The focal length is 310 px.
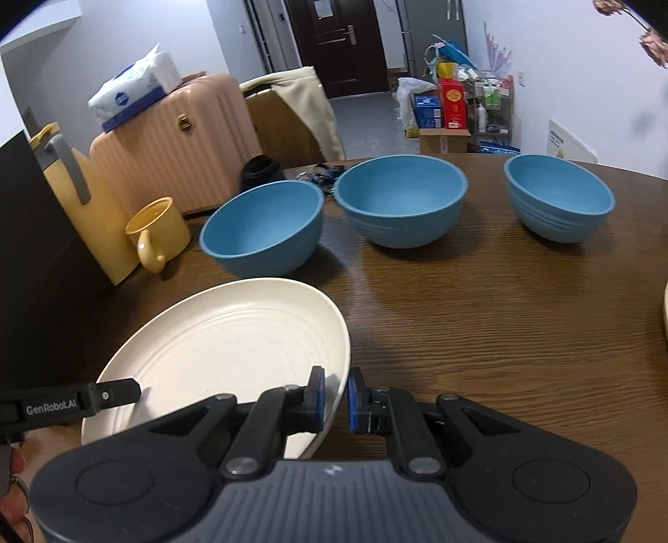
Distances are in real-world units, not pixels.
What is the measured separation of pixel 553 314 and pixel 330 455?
0.25 meters

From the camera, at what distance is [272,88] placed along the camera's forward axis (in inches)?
23.05

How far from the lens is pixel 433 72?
1.92 metres

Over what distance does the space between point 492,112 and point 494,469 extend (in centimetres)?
212.9

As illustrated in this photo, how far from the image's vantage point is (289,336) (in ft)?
0.63

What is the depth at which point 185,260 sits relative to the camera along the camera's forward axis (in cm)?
44.7

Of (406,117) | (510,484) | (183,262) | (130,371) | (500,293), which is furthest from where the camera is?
(406,117)

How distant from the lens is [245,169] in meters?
0.48

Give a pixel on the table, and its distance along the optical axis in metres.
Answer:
[480,318], 0.276 metres

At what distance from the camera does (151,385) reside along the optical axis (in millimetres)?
186

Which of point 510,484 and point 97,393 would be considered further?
point 97,393

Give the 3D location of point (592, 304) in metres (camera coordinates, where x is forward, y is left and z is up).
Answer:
(0.249, -0.275, -0.003)

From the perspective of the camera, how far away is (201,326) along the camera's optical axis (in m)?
0.22

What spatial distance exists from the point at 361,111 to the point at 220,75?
138.74 inches

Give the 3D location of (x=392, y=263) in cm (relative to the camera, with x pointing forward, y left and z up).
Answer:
(34.6, -6.4, 4.3)

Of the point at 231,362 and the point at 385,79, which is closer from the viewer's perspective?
the point at 231,362

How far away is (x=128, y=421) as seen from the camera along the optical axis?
0.16 metres

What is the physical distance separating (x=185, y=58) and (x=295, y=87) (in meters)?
2.32
